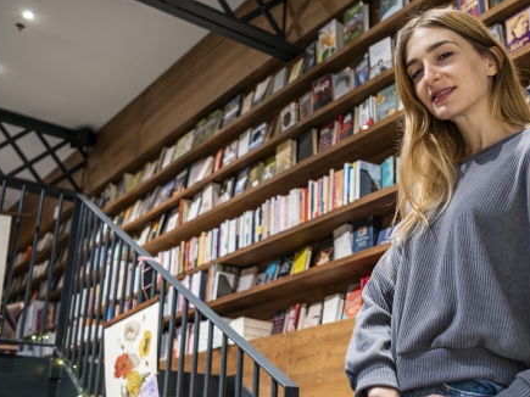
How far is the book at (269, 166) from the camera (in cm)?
416.2
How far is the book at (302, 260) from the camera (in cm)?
373.2
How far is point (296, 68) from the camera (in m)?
4.193
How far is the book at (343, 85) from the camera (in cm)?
370.3
